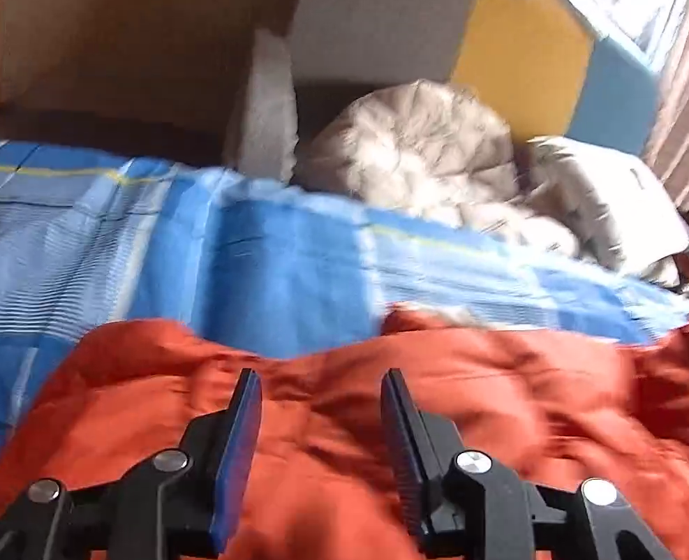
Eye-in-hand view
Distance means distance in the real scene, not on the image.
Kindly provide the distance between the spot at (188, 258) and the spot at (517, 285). approximately 11.0 inches
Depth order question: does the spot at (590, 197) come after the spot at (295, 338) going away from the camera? yep
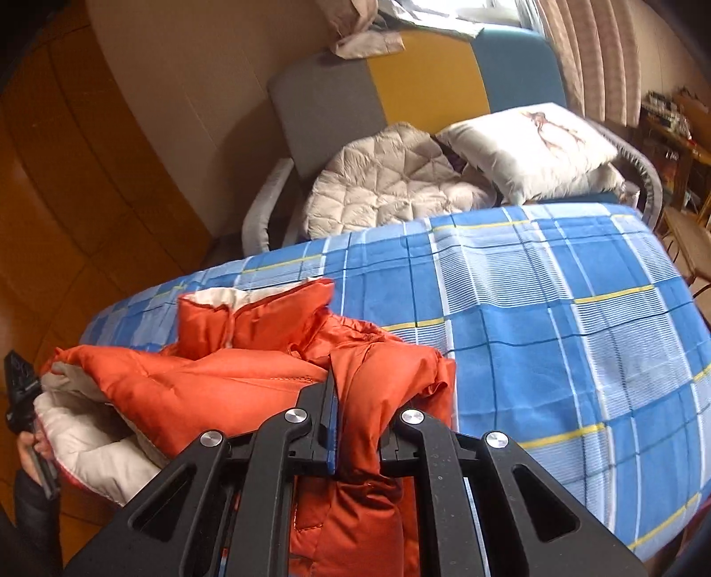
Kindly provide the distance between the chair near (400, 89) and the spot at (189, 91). approximately 41.8 inches
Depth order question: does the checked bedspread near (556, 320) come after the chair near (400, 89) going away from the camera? nope
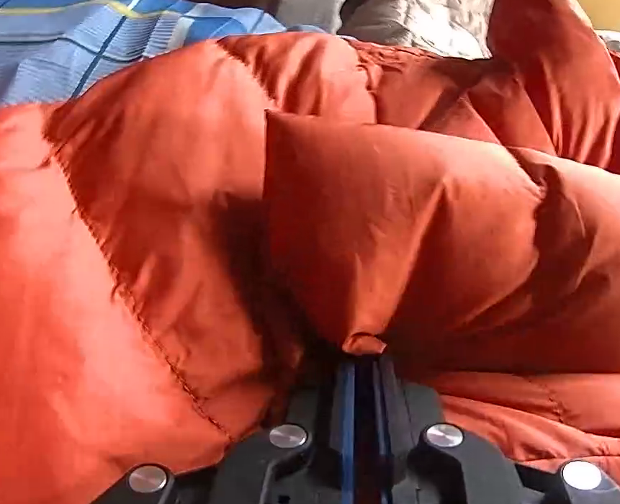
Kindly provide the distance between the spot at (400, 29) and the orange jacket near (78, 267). approximately 20.1 inches
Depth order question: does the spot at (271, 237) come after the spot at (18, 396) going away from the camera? yep
